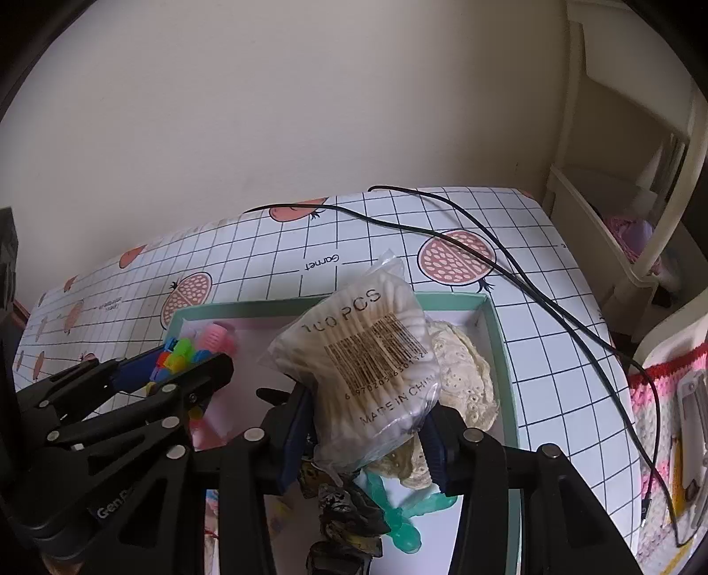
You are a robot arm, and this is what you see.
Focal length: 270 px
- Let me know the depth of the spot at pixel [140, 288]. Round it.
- Approximately 26cm
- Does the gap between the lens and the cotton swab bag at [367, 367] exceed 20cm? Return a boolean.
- False
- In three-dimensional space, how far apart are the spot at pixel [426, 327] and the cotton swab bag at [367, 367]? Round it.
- Approximately 3cm
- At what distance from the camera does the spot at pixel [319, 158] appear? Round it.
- Approximately 30cm
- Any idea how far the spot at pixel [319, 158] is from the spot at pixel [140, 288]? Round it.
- Approximately 27cm
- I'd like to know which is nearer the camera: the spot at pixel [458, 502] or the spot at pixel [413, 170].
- The spot at pixel [458, 502]
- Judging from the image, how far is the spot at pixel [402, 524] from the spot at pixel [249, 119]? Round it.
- Approximately 40cm
